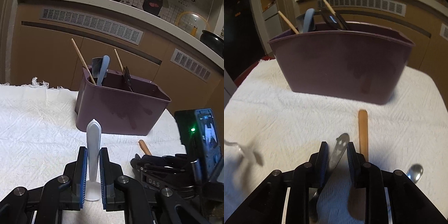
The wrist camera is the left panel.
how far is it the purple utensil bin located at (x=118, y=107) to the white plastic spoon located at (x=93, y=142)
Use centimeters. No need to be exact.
15 centimeters
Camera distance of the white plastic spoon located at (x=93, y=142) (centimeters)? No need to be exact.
11 centimeters
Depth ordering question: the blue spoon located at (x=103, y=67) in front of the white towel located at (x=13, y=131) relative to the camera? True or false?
false
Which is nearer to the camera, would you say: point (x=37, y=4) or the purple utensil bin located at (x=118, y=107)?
the purple utensil bin located at (x=118, y=107)
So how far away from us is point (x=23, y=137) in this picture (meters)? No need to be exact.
0.21 meters
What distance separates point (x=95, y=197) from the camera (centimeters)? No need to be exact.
17 centimeters
